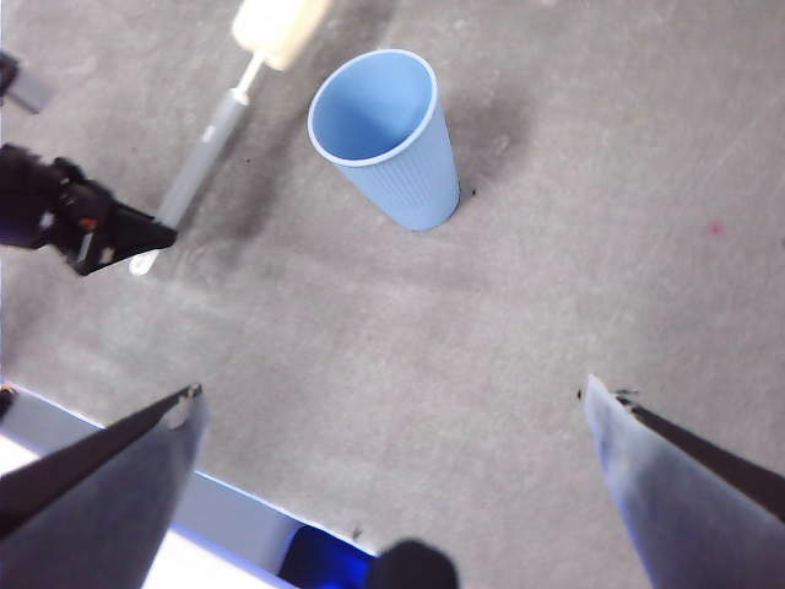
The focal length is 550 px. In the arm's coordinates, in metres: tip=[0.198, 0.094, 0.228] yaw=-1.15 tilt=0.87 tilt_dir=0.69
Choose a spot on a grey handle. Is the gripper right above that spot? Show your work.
Grey handle: pixel (205, 152)
Spot straight below the gripper: (511, 499)
Error right in the picture: about -0.240 m
Error up in the picture: about 0.289 m
Picture right, in the arm's axes = (cos(yaw), sin(yaw)) = (cos(-1.15), sin(-1.15)) = (0.408, -0.913)
Picture up, in the arm's axes = (-sin(yaw), cos(yaw)) = (0.913, 0.408)
Move = error right * picture right + error up * picture up = -0.240 * (0.408, -0.913) + 0.289 * (0.913, 0.408) = (0.166, 0.337) m
Goal = tip + move = (0.198, 0.094) + (0.166, 0.337) = (0.364, 0.431) m
Length of the move = sqrt(0.166^2 + 0.337^2) = 0.376 m
Lined up (within 0.02 m)? 0.376 >= 0.02, so no
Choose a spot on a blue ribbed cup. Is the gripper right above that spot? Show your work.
Blue ribbed cup: pixel (377, 123)
Spot straight below the gripper: (511, 499)
Error right in the picture: about -0.066 m
Error up in the picture: about 0.242 m
Picture right, in the arm's axes = (cos(yaw), sin(yaw)) = (cos(-1.15), sin(-1.15)) = (0.408, -0.913)
Picture up, in the arm's axes = (-sin(yaw), cos(yaw)) = (0.913, 0.408)
Move = error right * picture right + error up * picture up = -0.066 * (0.408, -0.913) + 0.242 * (0.913, 0.408) = (0.194, 0.159) m
Goal = tip + move = (0.198, 0.094) + (0.194, 0.159) = (0.392, 0.253) m
Length of the move = sqrt(0.194^2 + 0.159^2) = 0.251 m
Lined up (within 0.02 m)? 0.251 >= 0.02, so no
